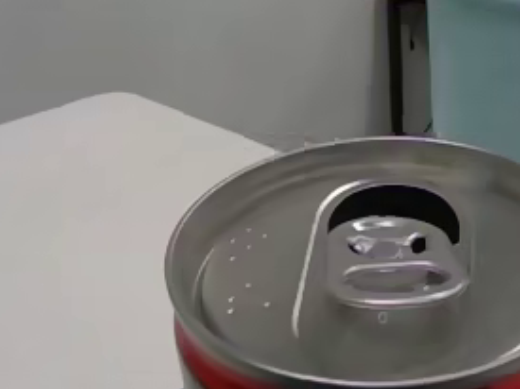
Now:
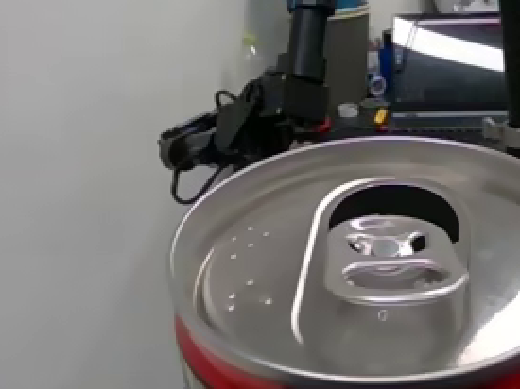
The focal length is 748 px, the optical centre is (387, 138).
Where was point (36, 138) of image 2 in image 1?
out of view
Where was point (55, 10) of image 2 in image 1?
out of view
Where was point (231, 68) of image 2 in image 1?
out of view
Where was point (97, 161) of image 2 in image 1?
out of view
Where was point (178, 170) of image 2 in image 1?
out of view
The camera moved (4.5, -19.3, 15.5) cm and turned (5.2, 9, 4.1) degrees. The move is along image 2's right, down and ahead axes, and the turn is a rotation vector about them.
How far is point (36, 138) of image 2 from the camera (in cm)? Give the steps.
In image 1: out of view, so can't triangulate
Estimated depth ≈ 131.6 cm
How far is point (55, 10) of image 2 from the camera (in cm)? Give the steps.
In image 1: out of view, so can't triangulate
Estimated depth ≈ 131.6 cm
